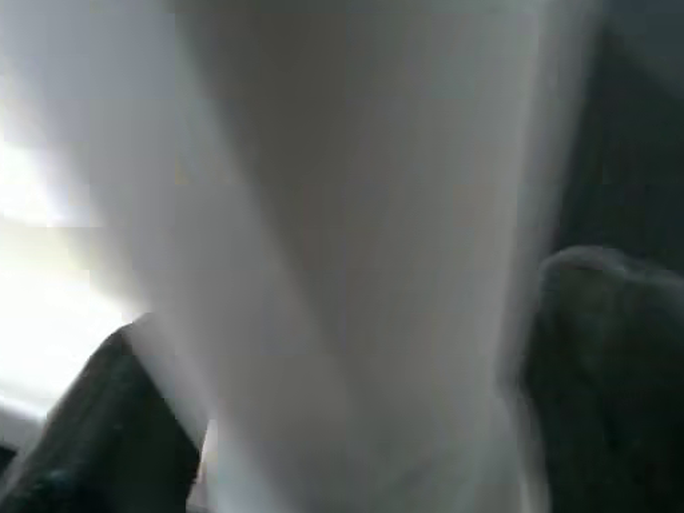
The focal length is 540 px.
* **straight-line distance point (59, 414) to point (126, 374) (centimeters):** 0.9
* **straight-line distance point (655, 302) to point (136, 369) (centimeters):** 6.6
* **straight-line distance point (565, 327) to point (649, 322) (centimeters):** 1.5
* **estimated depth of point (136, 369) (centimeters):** 7.0
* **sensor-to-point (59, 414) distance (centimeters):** 6.4
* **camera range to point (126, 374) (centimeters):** 6.9
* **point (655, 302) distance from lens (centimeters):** 6.8
